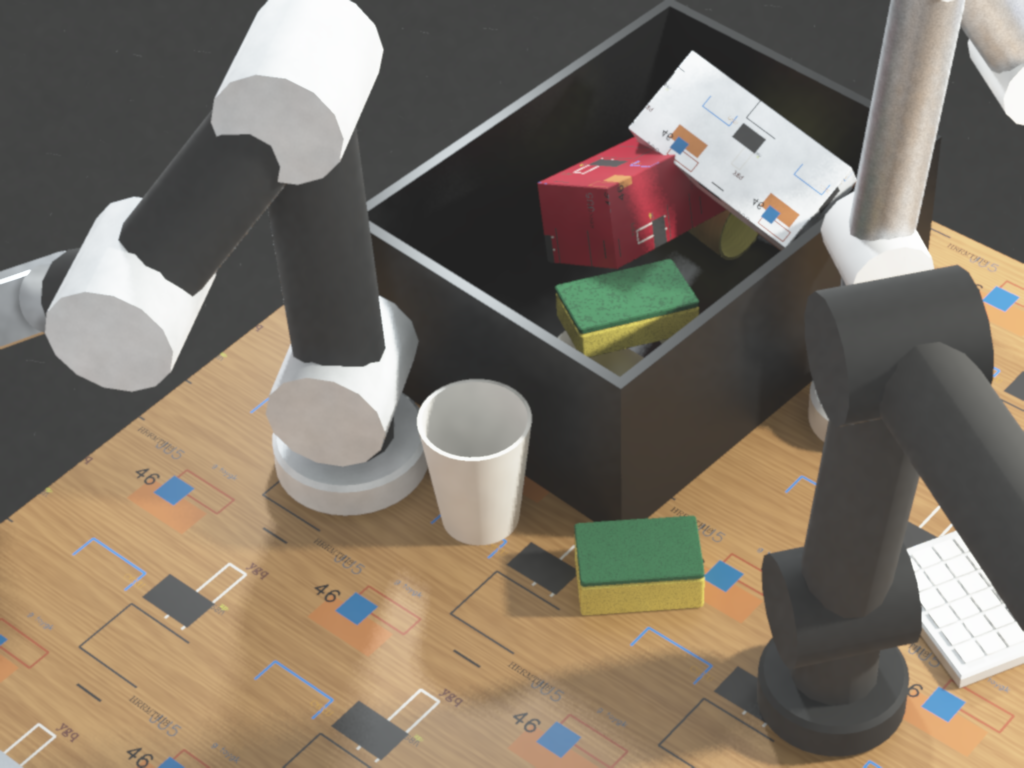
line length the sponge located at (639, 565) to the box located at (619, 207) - 0.30 m
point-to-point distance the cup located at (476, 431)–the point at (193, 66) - 2.13 m
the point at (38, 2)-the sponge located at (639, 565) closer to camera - The sponge located at (639, 565)
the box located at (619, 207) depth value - 1.96 m
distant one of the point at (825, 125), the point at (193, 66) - The point at (193, 66)
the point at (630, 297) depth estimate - 1.94 m
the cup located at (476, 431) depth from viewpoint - 1.95 m
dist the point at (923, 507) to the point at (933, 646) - 0.15 m
